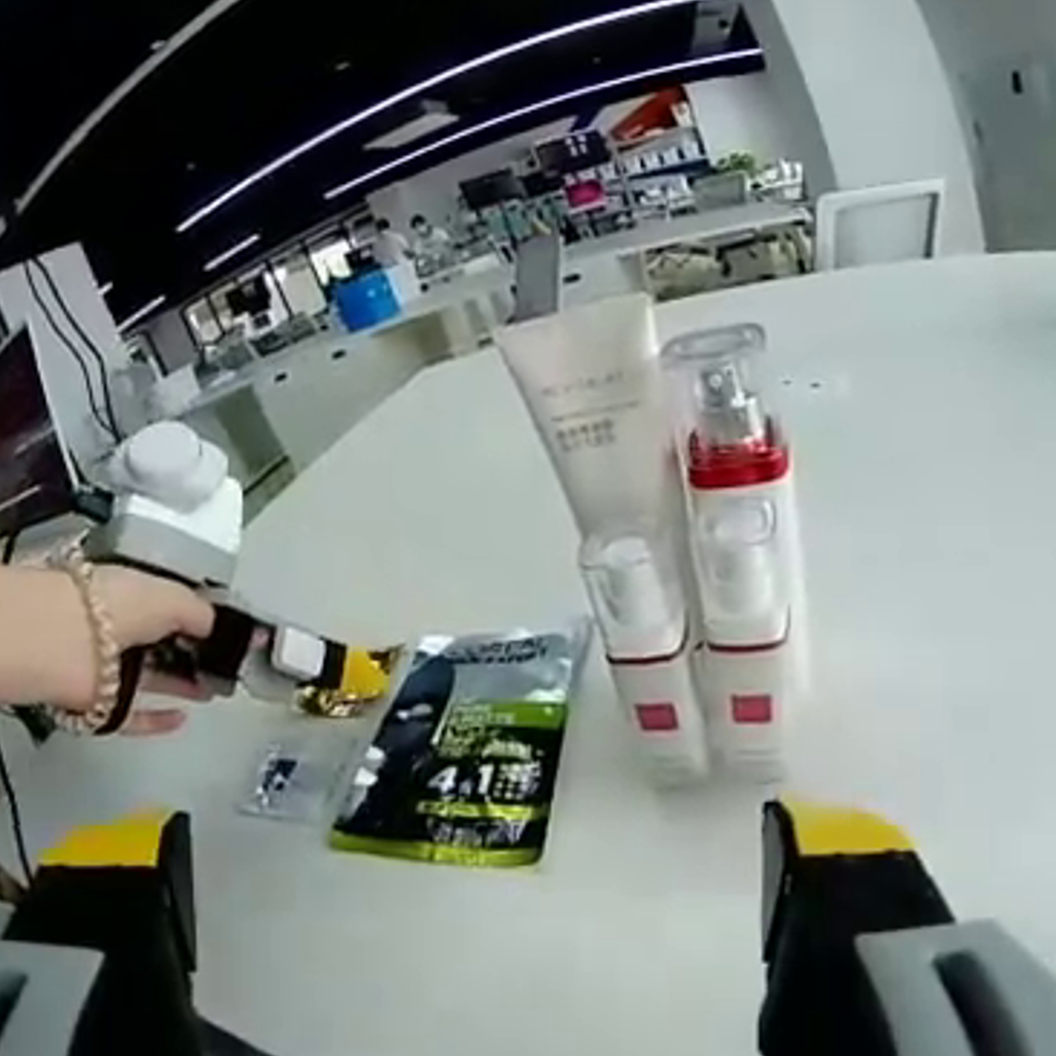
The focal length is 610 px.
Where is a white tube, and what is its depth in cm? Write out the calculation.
Location: (587, 373)
Endpoints: (538, 427), (663, 404)
Size in pixels = sqrt((663 - 538)**2 + (427 - 404)**2) = 127 px
True size ~ 4.8 cm
Distance = focal length * true size / size in pixels = 610 * 4.8 / 127 = 23.1 cm
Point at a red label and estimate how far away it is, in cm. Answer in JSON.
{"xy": [748, 705], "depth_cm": 19.2}
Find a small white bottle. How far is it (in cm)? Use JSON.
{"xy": [627, 561], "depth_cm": 18.4}
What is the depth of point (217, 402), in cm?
351.2
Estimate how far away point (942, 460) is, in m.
0.338
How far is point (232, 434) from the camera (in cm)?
364.7
